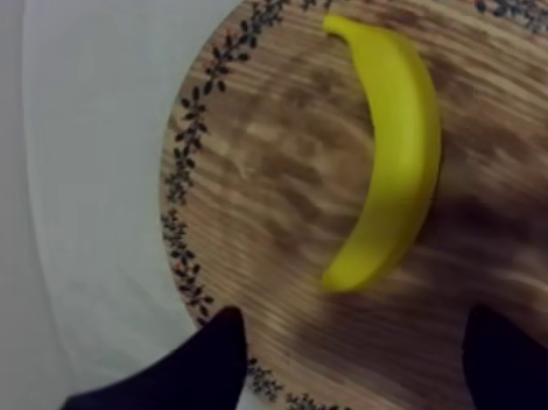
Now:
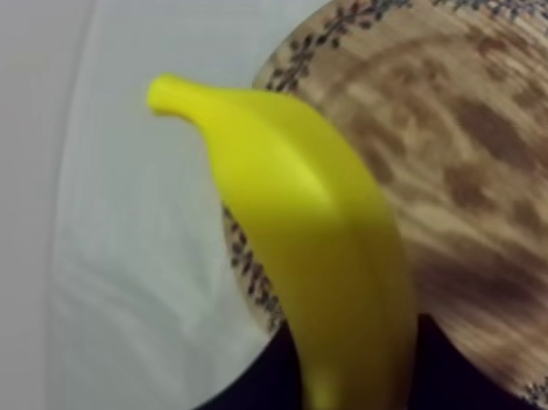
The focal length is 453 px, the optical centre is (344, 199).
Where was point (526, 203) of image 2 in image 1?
[470, 200]
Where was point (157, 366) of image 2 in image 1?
out of view
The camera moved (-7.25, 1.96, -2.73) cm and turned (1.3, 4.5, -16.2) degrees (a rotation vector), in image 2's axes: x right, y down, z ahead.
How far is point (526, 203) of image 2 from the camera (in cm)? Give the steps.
In image 1: (470, 200)
Lens distortion: too large to triangulate
Estimated depth ≈ 27.9 cm
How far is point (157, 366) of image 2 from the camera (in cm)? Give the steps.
In image 1: out of view, so can't triangulate
Estimated depth ≈ 39.8 cm
